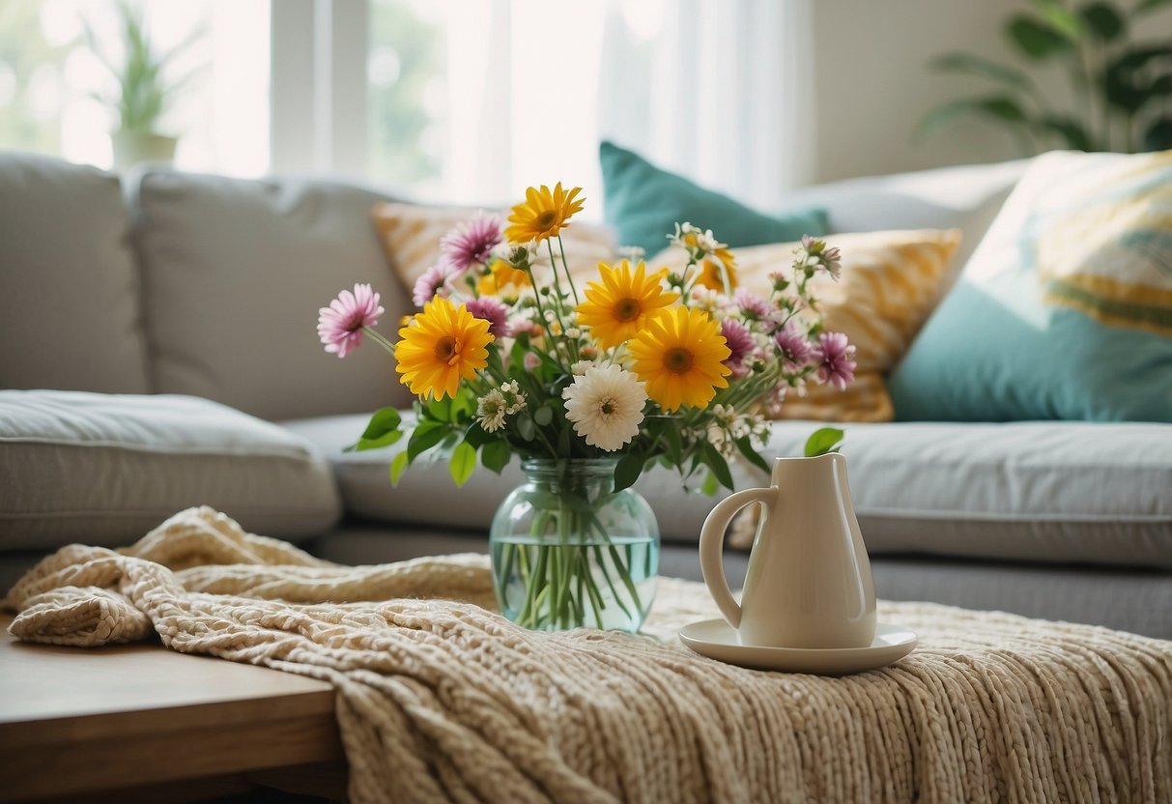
Say which is more distant from the camera: the white saucer seen at [797, 658] or the patterned throw pillow seen at [858, 308]. Answer: the patterned throw pillow
Tell me how wide the flower bouquet seen at [589, 390] is. Answer: 0.4 meters
Please determine how far apart the flower bouquet seen at [589, 390] and the teal throw pillow seen at [686, 203] are. Answer: 1.1 meters
How far do you reckon the patterned throw pillow seen at [858, 308] is from the light gray pillow seen at [262, 292]? Answer: 0.8 meters
How do the light gray pillow seen at [262, 292] and the flower bouquet seen at [589, 390] compare, which is closer to the camera? Answer: the flower bouquet
